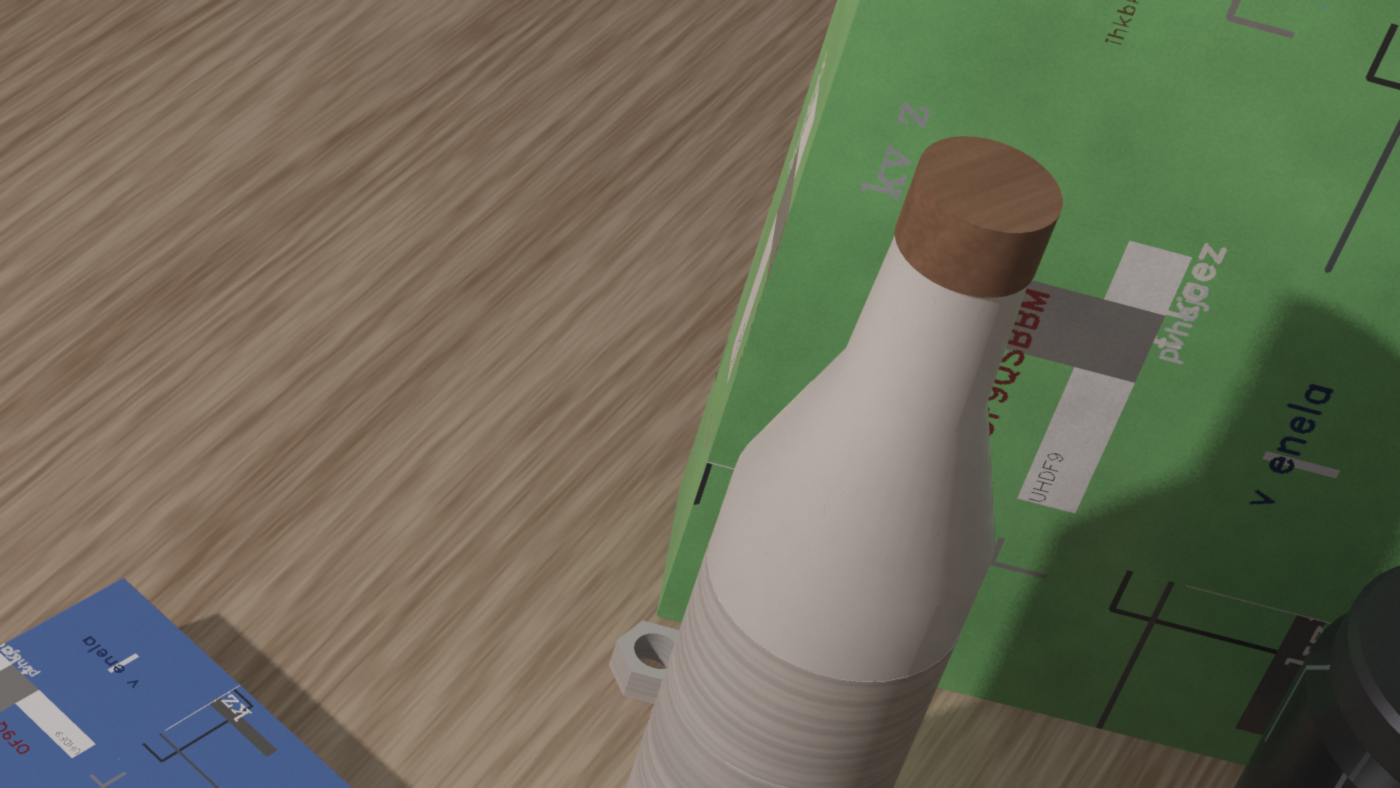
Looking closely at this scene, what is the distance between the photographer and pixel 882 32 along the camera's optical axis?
0.652 meters

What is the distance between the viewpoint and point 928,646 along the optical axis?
622mm

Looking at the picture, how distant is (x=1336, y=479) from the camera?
72.2 cm

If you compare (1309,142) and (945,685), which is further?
(945,685)

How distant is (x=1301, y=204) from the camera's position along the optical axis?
0.669 metres

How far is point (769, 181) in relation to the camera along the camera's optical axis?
3.086 feet

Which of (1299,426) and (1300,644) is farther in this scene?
(1300,644)

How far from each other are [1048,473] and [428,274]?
8.85 inches

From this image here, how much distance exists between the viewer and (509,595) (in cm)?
77.6

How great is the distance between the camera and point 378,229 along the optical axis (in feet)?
2.874

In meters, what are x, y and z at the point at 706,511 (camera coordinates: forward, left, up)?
(0.755, -0.002, -0.031)

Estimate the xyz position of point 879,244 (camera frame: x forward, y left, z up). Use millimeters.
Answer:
(691, -43, 36)

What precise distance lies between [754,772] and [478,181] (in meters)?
0.313

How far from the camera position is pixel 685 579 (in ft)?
2.533

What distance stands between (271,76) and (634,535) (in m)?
0.218

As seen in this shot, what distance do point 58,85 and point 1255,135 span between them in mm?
404

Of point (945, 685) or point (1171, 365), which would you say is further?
point (945, 685)
